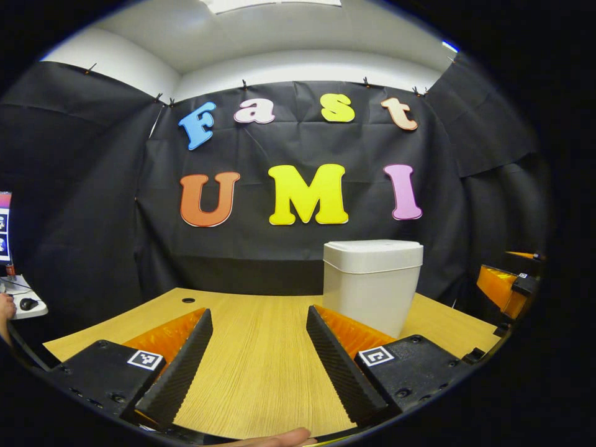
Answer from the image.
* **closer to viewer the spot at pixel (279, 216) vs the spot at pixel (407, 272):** The spot at pixel (407, 272).
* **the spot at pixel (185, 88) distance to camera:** 89.3cm.
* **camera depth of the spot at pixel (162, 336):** 7.8cm.
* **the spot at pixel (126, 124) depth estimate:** 63.2cm.
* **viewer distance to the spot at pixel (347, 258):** 33.4cm.
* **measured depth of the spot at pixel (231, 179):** 85.1cm.
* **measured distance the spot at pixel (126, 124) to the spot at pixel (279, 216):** 102.3cm.
